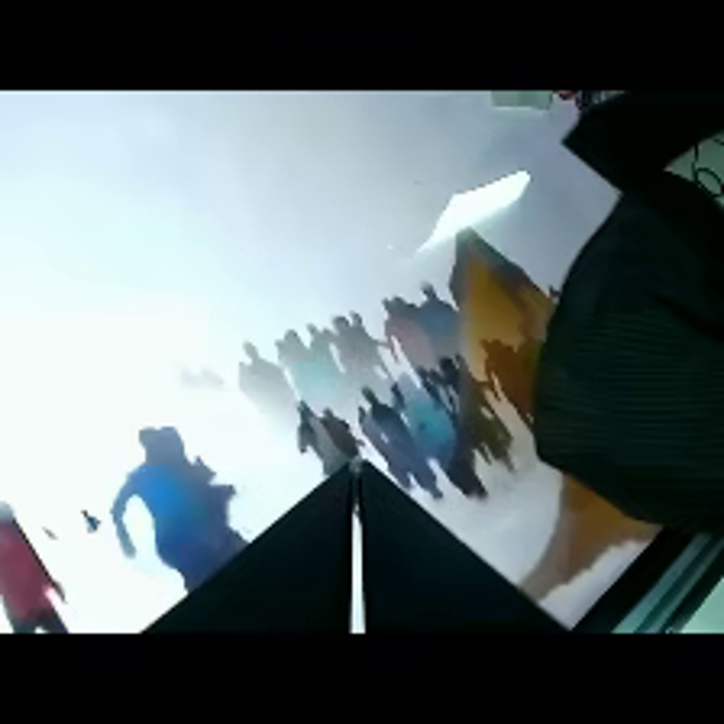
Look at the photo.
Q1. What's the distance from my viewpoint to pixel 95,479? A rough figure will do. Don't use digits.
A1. Twenty-one inches.

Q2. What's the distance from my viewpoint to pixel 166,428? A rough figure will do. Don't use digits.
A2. Twenty-two inches.

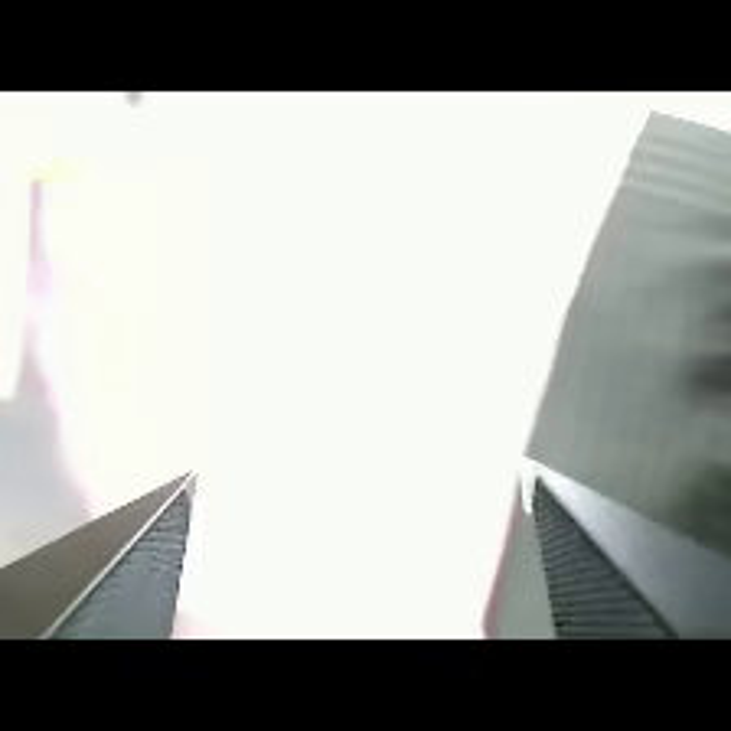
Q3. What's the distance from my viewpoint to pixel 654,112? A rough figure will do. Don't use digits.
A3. Sixteen inches.

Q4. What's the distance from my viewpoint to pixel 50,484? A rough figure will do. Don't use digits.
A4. Seventeen inches.

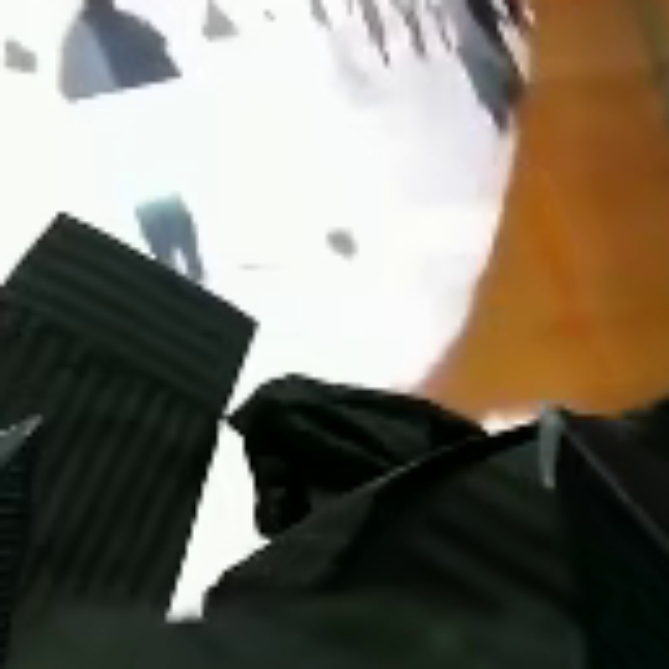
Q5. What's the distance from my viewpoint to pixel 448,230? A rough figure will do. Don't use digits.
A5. Twenty-five inches.

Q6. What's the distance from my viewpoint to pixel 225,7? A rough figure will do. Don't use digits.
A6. Twenty-four inches.

